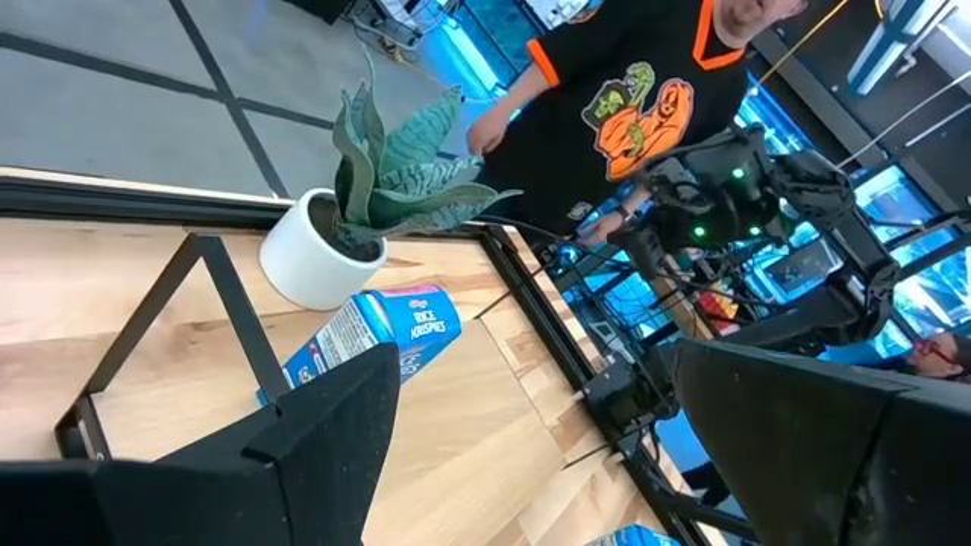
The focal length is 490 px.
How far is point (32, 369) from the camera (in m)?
0.281
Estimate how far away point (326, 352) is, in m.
0.288
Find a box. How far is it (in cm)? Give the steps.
Pixel: (410, 317)
Edges: (306, 344), (460, 330)
Span in pixels = √((460 − 306)² + (344 − 330)²) = 155 px
Actual span ≈ 9.4 cm
Depth = focal length × actual span ÷ span in pixels = 490 × 9.4 ÷ 155 = 29.7 cm
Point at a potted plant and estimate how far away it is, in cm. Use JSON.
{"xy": [386, 199], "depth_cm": 39.3}
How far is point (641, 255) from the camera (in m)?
0.570
